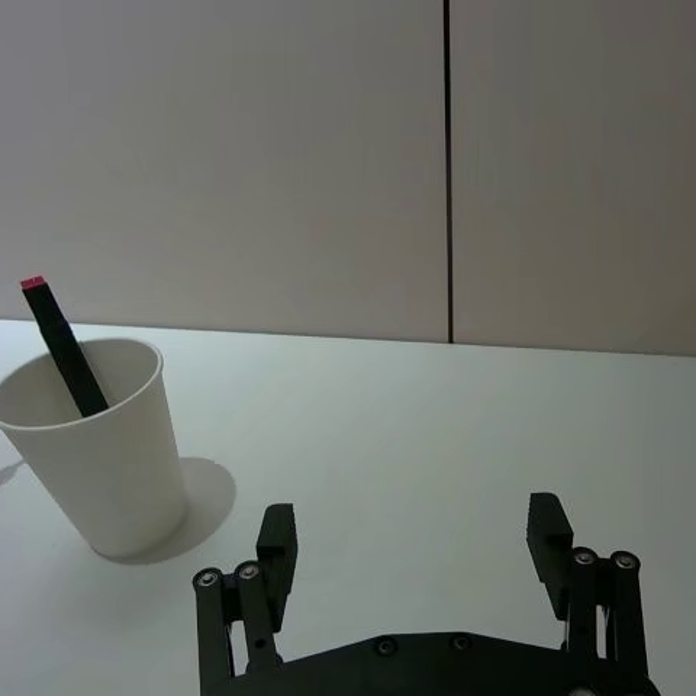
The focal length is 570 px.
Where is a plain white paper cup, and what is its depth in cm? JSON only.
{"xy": [108, 467], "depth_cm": 30.1}
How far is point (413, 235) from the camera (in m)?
0.485
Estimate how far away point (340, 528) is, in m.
0.363
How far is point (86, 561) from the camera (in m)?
0.351
